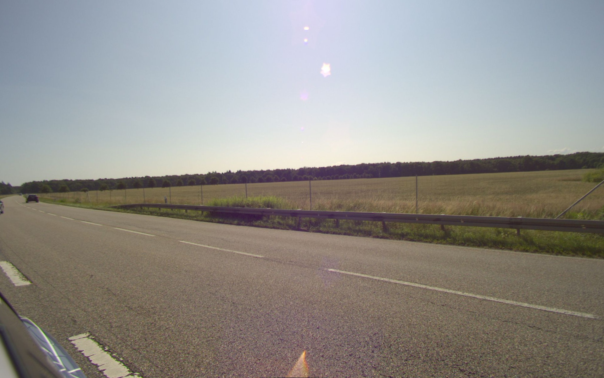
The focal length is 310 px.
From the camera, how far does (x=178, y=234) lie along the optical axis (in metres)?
12.4

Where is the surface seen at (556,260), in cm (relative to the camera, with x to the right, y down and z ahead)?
(569, 154, 690)

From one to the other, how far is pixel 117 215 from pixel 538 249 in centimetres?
2539

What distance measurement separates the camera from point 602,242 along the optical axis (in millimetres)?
7569

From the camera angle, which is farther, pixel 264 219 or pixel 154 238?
pixel 264 219

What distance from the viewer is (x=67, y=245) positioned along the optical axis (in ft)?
32.1

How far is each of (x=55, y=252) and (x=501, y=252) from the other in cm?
1161

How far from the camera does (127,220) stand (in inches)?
770

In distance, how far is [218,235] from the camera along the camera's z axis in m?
11.7

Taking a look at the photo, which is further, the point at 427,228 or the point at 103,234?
the point at 103,234

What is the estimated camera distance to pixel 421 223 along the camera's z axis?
996 centimetres

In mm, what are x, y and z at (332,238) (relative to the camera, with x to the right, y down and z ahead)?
(1195, 1671, 10631)

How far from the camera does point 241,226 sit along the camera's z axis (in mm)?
14825

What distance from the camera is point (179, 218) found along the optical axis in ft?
62.8

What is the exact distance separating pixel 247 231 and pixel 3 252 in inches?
290

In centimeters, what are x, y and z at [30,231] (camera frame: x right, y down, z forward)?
(-1191, 187, 1403)

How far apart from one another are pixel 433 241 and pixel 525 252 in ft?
7.20

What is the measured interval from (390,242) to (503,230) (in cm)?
313

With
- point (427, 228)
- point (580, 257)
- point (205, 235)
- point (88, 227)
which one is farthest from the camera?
point (88, 227)

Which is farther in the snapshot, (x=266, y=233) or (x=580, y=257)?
(x=266, y=233)

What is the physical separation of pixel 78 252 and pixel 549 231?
12.8 metres

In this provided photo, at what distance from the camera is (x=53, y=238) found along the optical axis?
11275 mm

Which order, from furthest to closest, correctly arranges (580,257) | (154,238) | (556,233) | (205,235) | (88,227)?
(88,227)
(205,235)
(154,238)
(556,233)
(580,257)
